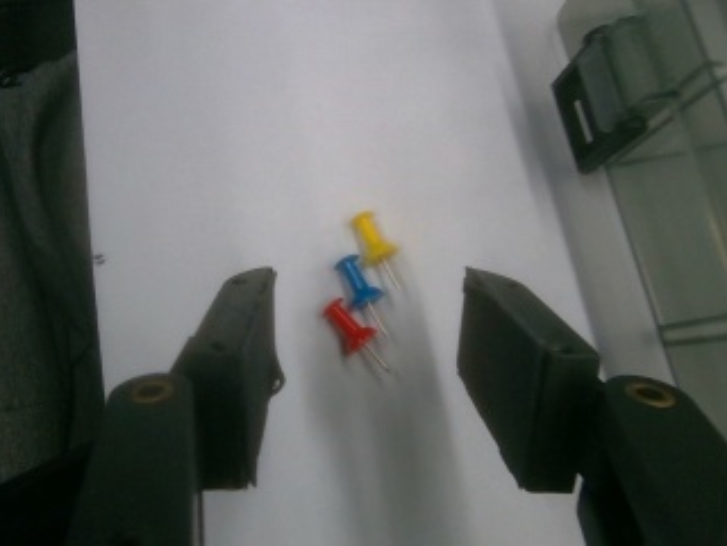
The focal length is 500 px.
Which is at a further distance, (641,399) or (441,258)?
(441,258)

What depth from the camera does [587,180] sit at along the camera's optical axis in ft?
0.46

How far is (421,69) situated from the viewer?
5.65 inches

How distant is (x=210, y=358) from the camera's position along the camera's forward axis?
2.71 inches

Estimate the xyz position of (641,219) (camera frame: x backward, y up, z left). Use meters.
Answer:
(-0.138, 0.014, -0.074)

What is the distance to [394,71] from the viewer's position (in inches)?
5.62

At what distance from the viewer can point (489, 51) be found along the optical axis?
146 millimetres

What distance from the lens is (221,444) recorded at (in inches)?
2.78

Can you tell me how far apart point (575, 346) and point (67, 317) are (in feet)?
0.64

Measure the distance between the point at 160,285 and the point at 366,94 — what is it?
78mm

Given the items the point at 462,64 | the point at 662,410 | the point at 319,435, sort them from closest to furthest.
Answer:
the point at 662,410
the point at 319,435
the point at 462,64

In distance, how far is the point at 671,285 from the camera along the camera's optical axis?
13.5 cm

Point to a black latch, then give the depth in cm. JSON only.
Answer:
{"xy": [598, 96], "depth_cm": 11.9}

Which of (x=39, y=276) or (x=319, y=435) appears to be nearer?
(x=319, y=435)

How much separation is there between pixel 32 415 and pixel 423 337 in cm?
15.1

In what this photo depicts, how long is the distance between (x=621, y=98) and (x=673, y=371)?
2.71 inches

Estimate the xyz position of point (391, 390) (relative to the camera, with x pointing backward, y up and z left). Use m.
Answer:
(-0.125, -0.029, -0.007)

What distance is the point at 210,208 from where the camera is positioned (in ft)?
0.43
